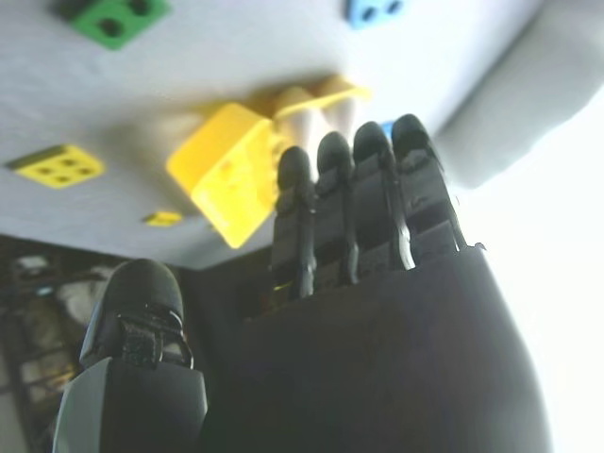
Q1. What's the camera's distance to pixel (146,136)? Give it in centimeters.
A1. approximately 24.2cm

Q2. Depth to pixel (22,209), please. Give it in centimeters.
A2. approximately 25.5cm

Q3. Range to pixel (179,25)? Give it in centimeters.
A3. approximately 17.0cm

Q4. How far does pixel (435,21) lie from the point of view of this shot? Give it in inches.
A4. approximately 10.1in

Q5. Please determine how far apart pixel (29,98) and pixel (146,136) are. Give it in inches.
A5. approximately 3.0in

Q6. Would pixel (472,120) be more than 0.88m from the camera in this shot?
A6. no

